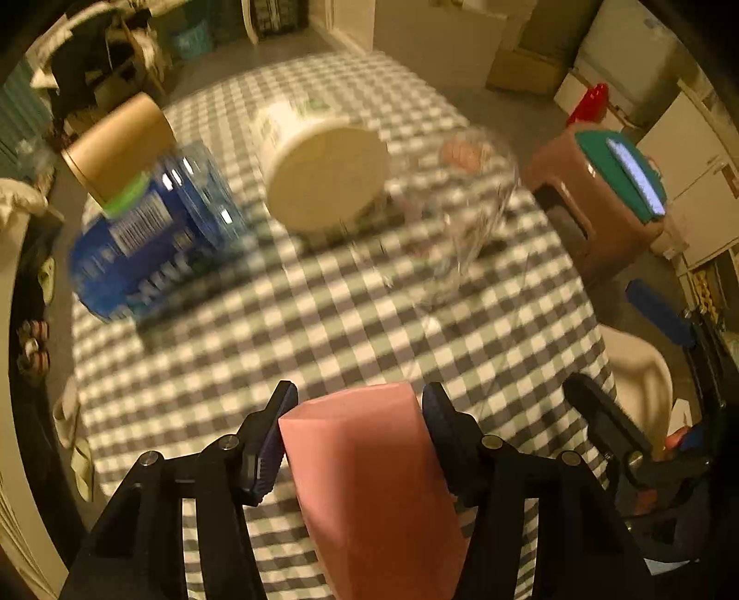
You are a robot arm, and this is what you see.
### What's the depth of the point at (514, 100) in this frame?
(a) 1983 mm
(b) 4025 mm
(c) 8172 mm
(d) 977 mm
(d) 977 mm

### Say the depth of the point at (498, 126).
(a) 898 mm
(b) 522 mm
(a) 898 mm

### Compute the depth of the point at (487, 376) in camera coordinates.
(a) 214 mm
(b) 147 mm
(b) 147 mm

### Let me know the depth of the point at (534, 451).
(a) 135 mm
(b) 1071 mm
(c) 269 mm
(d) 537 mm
(a) 135 mm

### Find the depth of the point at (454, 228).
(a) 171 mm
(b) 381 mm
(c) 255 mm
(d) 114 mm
(a) 171 mm

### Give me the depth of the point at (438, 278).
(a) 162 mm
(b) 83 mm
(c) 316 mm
(a) 162 mm

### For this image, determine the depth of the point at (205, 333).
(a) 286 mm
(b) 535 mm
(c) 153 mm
(c) 153 mm

